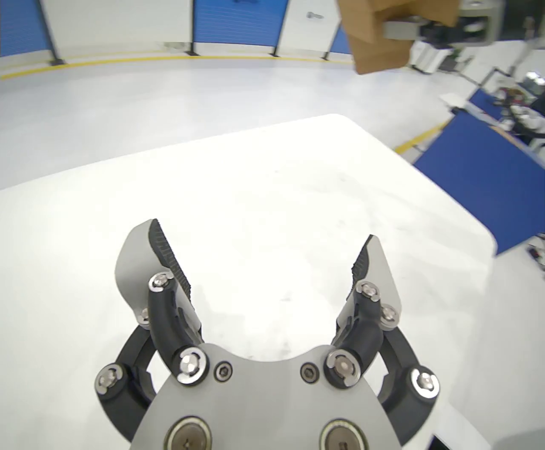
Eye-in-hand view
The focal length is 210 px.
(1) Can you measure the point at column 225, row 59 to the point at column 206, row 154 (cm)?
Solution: ~299.3 cm.
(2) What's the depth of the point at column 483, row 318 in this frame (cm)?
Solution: ~34.0 cm.
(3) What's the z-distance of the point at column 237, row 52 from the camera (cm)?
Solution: ~269.0 cm.
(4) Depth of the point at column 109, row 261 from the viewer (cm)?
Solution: ~24.8 cm.
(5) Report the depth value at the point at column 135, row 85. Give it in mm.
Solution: ~1693 mm.
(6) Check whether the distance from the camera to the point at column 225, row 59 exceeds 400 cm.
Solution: No.
